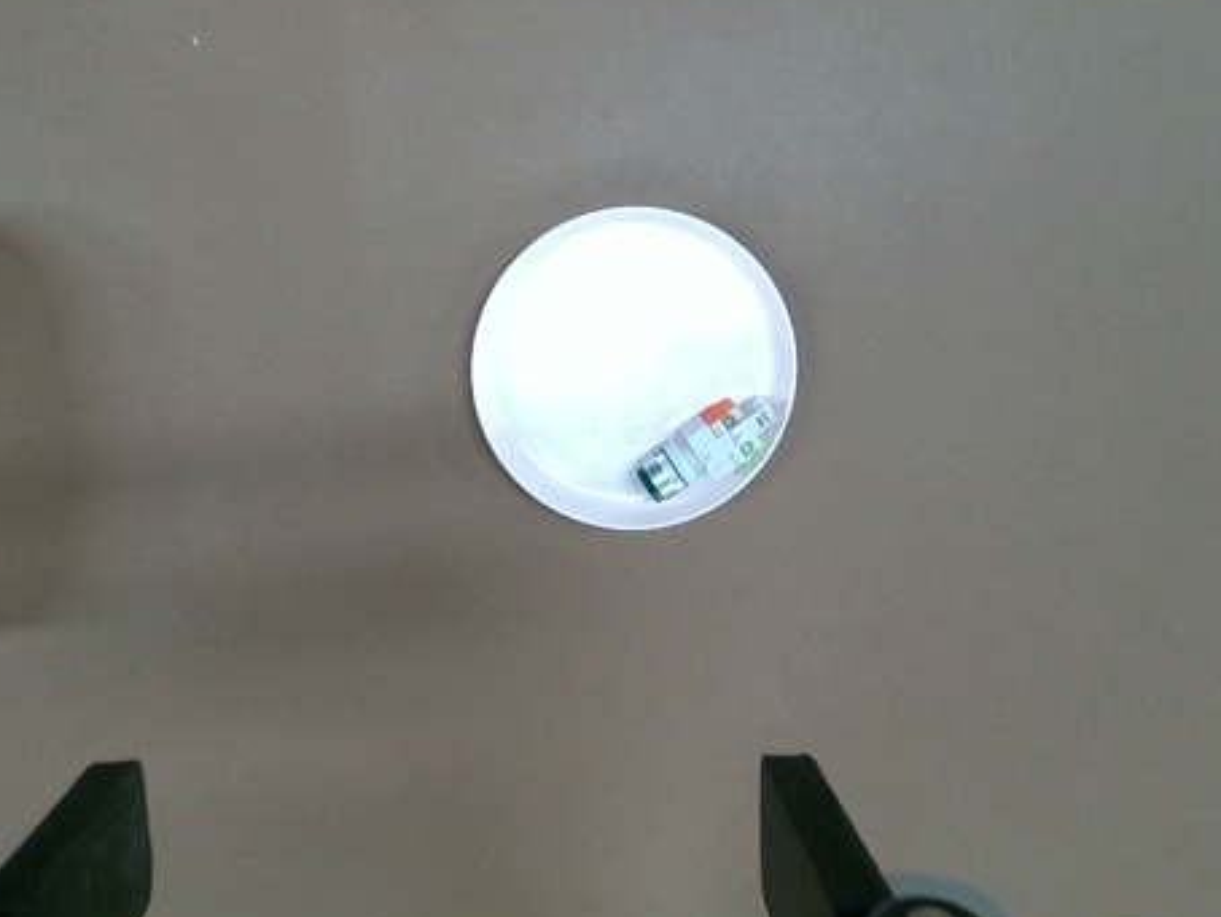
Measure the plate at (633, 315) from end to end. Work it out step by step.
True size ≈ 18.6 cm
Edges: (471, 368), (797, 368)
Size in pixels = 797 - 471 = 326 px
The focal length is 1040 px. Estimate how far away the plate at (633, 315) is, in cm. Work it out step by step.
Depth = focal length × true size / size in pixels = 1040 × 18.6 / 326 = 59.3 cm
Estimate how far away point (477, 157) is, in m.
0.596
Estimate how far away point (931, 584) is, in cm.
62.0
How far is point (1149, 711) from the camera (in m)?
0.627
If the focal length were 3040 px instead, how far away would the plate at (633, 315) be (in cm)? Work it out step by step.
Depth = focal length × true size / size in pixels = 3040 × 18.6 / 326 = 173.4 cm
